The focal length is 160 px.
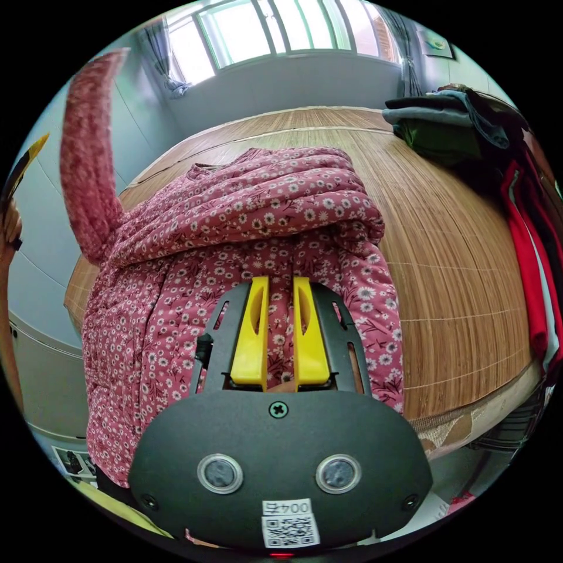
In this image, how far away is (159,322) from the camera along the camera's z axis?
0.529 feet

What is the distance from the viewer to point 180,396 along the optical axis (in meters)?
0.123

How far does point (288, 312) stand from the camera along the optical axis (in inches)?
6.25

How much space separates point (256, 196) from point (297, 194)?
41 mm

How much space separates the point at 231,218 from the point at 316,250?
0.098 metres

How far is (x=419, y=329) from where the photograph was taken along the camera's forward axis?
135 mm

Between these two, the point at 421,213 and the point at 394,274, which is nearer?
the point at 394,274

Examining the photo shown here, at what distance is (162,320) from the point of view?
6.37 inches

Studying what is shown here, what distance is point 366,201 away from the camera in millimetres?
140

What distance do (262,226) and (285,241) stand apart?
4.4 centimetres

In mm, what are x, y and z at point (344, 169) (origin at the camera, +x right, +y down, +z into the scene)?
(79, -150, 170)

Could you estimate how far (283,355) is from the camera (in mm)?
140

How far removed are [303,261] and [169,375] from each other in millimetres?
192

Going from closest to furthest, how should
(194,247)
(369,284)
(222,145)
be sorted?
(369,284)
(194,247)
(222,145)

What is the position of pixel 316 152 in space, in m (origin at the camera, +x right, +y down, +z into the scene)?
(0.051, -0.201, 0.194)

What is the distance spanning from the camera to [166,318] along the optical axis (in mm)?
163

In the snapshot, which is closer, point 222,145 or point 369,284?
point 369,284

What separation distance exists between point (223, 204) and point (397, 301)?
20.2cm

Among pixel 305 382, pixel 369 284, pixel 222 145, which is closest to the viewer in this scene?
pixel 305 382

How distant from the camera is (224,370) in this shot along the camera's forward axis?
0.200ft

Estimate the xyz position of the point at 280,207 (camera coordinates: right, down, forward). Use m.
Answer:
(-0.002, -0.075, 0.146)

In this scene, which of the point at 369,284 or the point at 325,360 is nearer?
the point at 325,360

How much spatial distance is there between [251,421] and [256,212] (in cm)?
16.1
